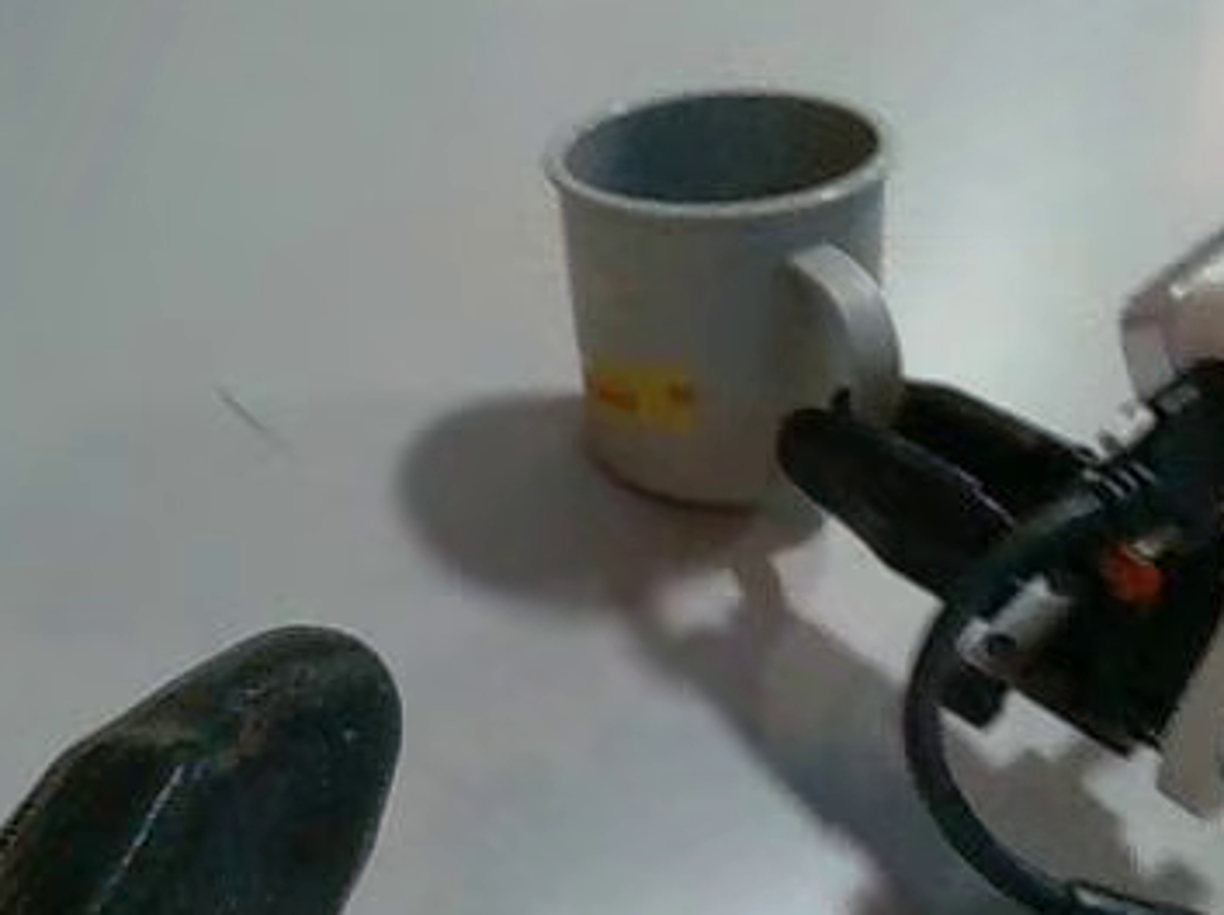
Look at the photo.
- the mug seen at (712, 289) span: 10.3 cm
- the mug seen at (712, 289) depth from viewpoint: 30.9 cm
